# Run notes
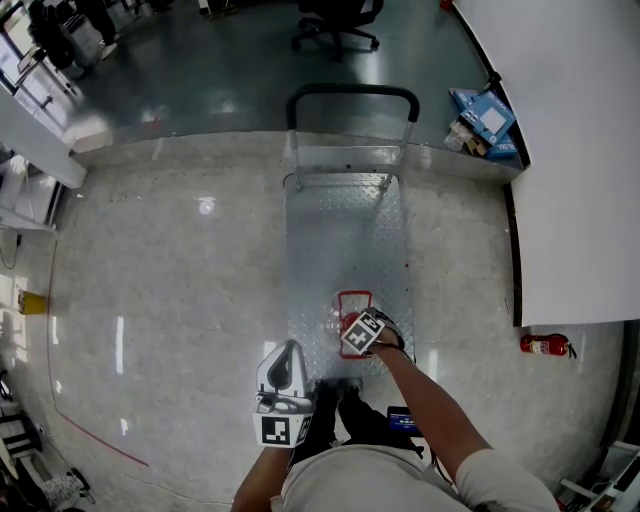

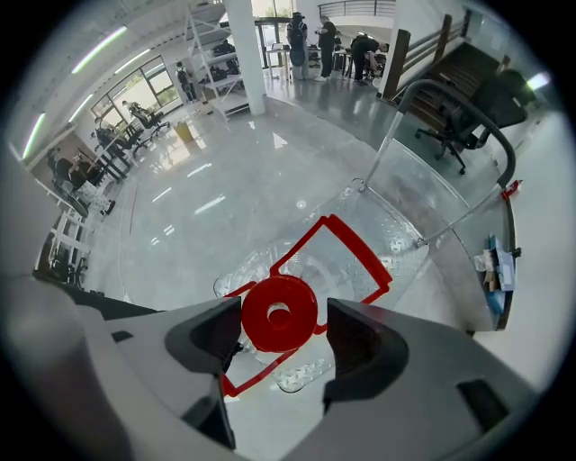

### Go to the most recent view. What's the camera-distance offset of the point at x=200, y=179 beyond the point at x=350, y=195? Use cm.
43.0 centimetres.

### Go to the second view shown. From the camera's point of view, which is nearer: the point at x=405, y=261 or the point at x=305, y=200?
The point at x=405, y=261.

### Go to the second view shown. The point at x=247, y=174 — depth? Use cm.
113.6 centimetres.

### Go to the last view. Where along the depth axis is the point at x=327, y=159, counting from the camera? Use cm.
114.5 centimetres.

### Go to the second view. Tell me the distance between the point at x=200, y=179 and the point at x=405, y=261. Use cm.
174.4 centimetres.

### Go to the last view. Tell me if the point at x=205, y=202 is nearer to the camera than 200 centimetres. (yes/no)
Yes.

